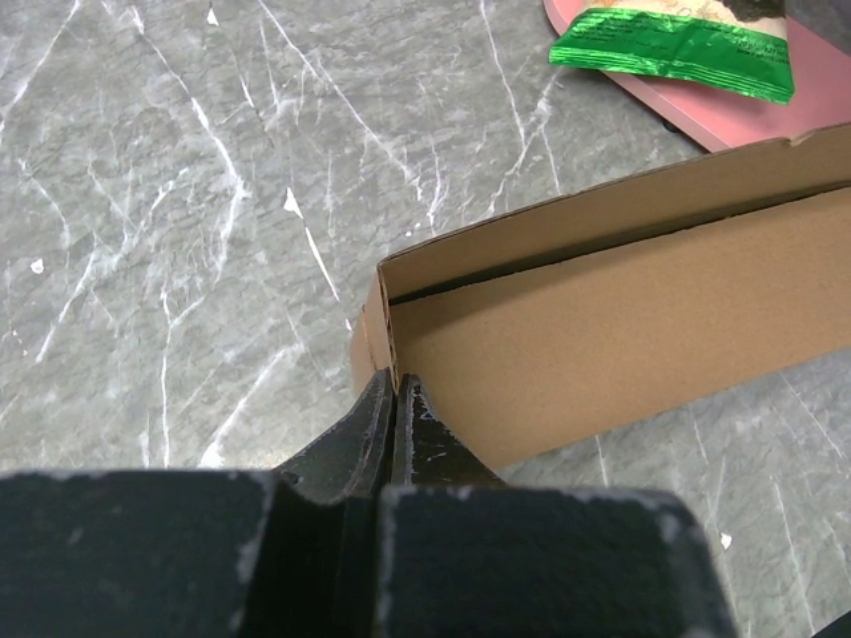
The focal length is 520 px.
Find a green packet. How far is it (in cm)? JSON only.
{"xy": [728, 45], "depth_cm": 38.3}
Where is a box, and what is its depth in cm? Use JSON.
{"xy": [556, 322], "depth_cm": 18.8}
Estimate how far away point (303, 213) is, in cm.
38.9
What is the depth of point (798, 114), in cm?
44.2
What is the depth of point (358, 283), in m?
0.376
